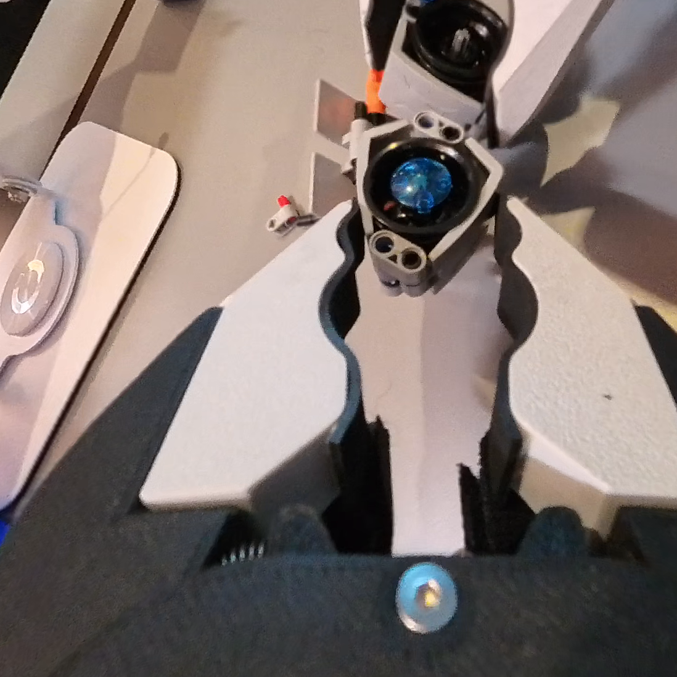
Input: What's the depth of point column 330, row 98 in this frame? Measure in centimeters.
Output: It's 17.5 centimeters away.
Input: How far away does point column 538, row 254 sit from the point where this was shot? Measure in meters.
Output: Around 0.099 meters.
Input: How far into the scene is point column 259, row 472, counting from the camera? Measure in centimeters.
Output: Its depth is about 7.2 centimeters.
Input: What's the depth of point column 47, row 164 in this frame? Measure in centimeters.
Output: Approximately 42.1 centimeters.
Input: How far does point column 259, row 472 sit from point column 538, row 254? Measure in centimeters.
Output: The distance is about 6.8 centimeters.
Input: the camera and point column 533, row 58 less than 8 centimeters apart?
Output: no
